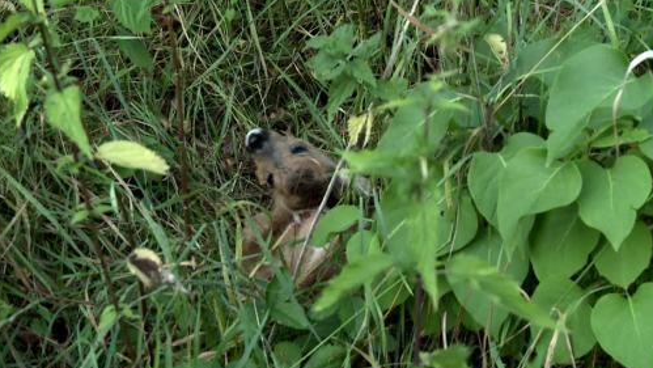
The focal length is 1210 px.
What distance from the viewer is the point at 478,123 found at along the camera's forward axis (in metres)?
2.84

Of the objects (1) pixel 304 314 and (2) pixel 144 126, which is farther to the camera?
(2) pixel 144 126

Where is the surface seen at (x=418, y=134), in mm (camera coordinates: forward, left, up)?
(1847, -139, 76)

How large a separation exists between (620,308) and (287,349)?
0.80 meters

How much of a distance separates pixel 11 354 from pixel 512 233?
123 centimetres

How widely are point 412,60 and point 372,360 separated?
0.95 m

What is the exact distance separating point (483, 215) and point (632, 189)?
36 centimetres

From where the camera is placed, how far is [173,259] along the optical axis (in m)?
2.89

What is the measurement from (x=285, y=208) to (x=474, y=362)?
721mm

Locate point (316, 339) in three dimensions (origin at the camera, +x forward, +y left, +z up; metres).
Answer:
(2.92, 0.03, -0.38)

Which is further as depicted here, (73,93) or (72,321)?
(72,321)

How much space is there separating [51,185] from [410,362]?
1.14 m

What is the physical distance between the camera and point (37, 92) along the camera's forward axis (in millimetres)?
3157

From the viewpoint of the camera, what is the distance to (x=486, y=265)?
1.81 m

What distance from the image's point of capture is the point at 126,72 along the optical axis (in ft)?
12.0

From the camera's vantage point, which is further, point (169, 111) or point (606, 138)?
point (169, 111)

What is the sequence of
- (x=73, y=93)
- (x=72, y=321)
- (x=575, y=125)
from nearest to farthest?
(x=73, y=93) → (x=575, y=125) → (x=72, y=321)

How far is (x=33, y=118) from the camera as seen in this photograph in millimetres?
3388

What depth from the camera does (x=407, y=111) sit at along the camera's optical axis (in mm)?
2829

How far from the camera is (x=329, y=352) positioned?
283cm

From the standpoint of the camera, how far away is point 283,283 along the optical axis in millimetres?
2859

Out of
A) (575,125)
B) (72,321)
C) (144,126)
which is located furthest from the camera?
(144,126)

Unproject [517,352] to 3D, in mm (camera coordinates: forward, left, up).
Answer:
(2750, -431, -381)
